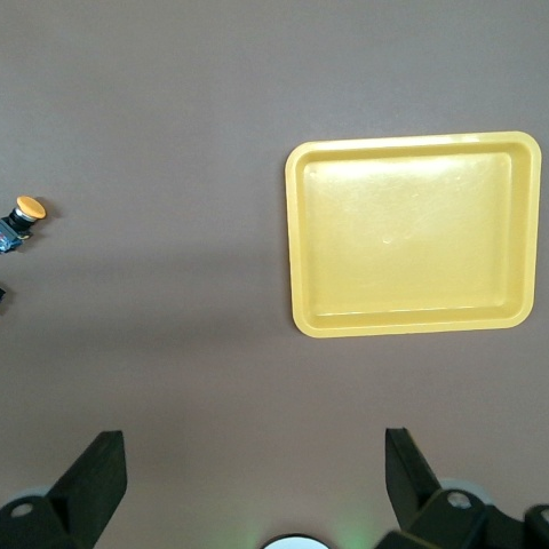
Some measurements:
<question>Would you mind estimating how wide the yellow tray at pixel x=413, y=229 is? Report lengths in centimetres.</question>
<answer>33.4 cm</answer>
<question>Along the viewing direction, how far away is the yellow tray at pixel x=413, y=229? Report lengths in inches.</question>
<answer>24.3 in</answer>
